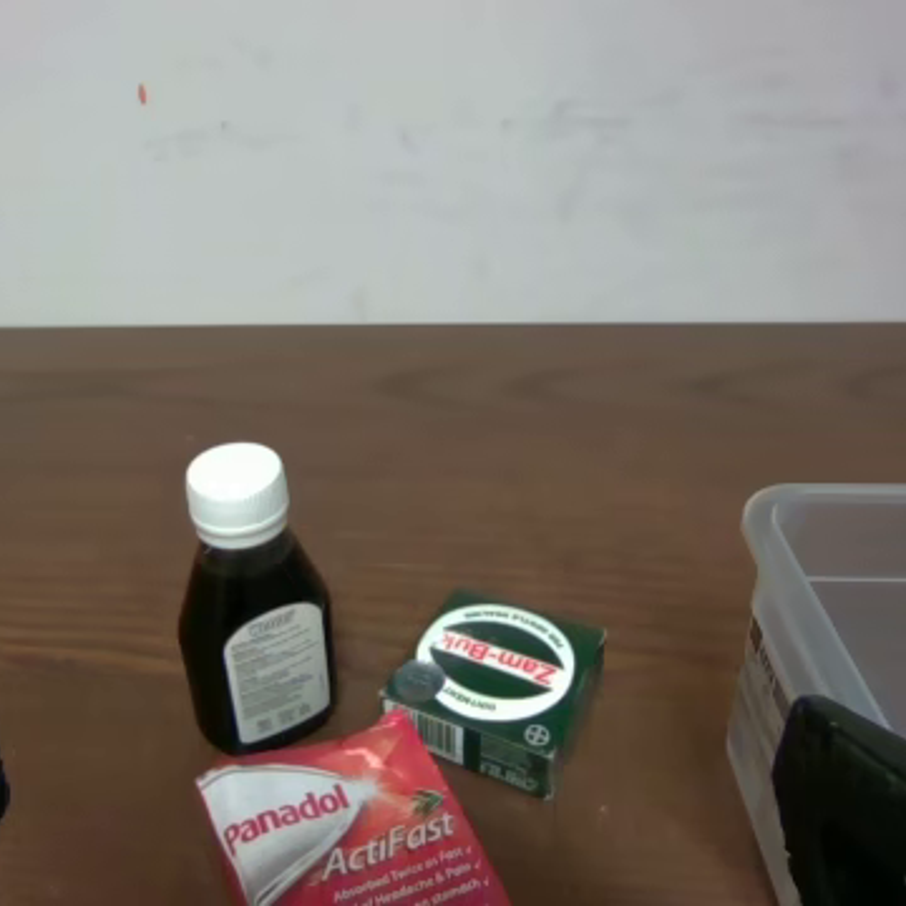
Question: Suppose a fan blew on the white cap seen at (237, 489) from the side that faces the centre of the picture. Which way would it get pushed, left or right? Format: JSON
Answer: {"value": "left"}

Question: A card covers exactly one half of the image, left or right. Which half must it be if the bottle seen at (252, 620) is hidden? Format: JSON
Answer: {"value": "left"}

